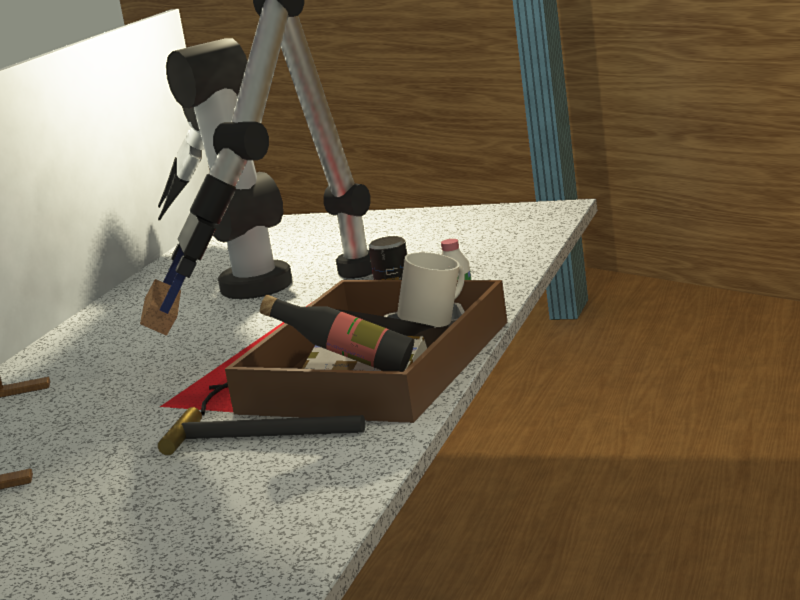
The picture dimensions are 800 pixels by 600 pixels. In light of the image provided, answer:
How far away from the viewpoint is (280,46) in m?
2.401

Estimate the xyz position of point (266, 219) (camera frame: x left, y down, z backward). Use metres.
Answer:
(0.253, -0.153, -2.649)

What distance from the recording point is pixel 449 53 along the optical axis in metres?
5.305

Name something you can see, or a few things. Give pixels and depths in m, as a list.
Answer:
- plate [392,323]: 2.110 m
- mug [429,288]: 2.158 m

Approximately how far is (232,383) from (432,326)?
0.319 metres

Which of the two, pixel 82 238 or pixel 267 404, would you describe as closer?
pixel 267 404

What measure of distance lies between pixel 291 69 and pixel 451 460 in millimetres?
1518

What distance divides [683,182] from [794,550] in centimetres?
188.1

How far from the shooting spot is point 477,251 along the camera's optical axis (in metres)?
2.736

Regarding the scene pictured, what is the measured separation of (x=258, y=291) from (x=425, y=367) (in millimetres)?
706

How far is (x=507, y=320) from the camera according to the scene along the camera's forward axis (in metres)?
2.326

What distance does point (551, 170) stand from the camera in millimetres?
4470

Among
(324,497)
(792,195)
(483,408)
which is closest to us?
(324,497)

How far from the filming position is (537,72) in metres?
4.373

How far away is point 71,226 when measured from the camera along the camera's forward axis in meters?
2.721

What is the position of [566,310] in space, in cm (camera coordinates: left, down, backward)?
(-55.1, 3.5, -462.1)

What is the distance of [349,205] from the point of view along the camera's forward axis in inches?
103.68

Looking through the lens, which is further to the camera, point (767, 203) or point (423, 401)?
point (767, 203)
